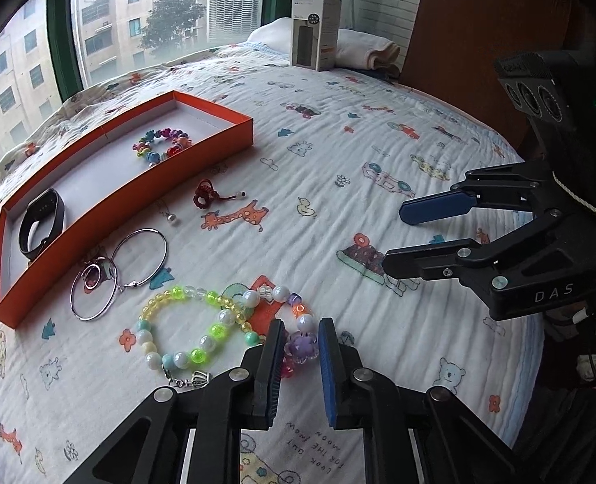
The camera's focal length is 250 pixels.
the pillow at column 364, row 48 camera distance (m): 0.429
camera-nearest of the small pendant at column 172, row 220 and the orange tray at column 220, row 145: small pendant
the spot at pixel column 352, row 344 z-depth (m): 0.124
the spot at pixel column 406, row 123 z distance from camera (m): 0.308
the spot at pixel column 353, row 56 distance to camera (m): 0.439
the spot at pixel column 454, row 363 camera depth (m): 0.115
